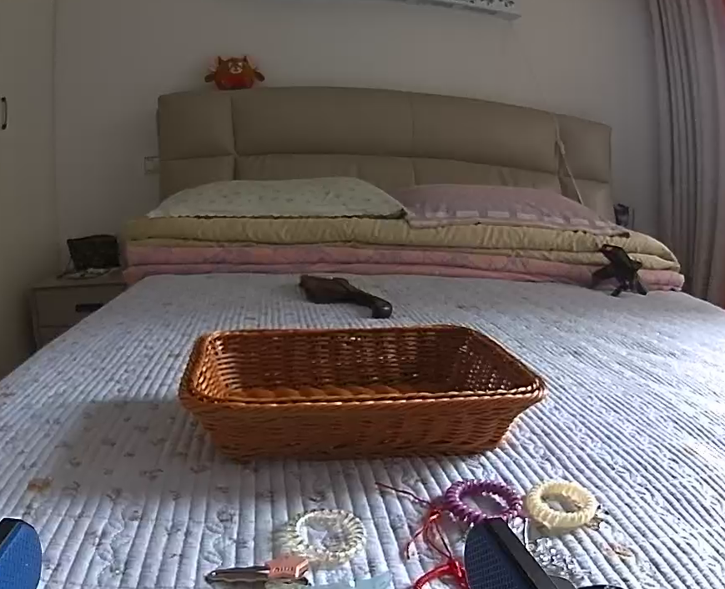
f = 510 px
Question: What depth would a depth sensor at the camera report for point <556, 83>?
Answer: About 208 centimeters.

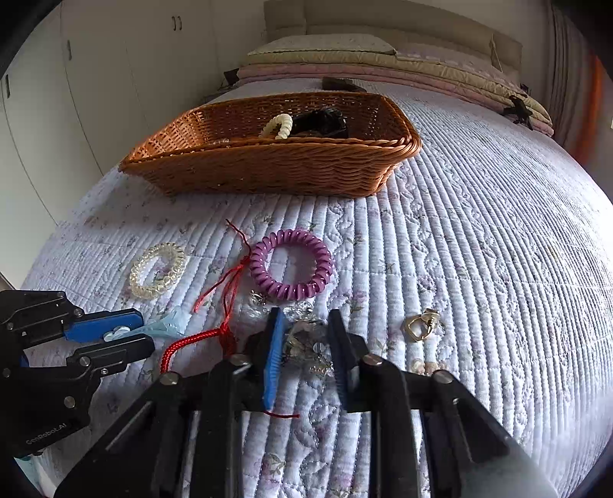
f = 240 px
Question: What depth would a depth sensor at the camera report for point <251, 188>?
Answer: About 20 centimeters.

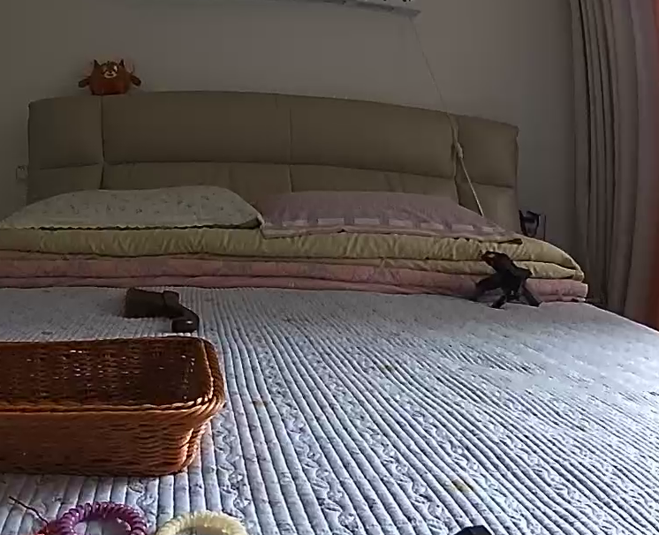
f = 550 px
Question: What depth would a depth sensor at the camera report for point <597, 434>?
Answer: About 50 centimeters.

